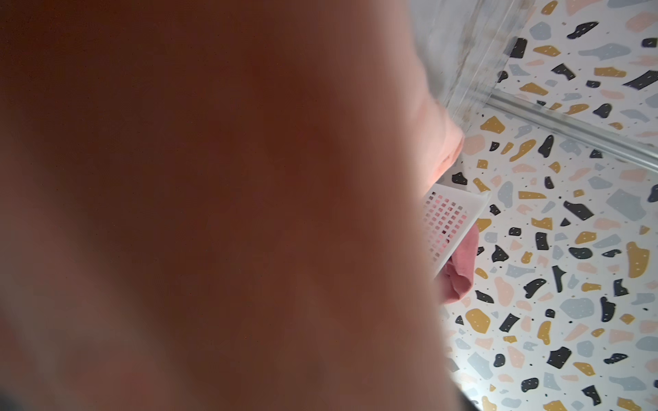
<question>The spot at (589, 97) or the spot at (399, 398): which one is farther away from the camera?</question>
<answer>spot at (589, 97)</answer>
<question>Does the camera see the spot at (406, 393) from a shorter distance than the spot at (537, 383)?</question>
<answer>yes</answer>
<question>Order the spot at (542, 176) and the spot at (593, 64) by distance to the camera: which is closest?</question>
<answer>spot at (593, 64)</answer>
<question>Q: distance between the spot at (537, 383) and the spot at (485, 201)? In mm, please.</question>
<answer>518</answer>
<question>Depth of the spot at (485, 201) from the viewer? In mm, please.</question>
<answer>422</answer>
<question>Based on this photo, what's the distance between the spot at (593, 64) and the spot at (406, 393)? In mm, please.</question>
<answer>603</answer>
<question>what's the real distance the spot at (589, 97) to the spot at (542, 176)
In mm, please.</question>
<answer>188</answer>
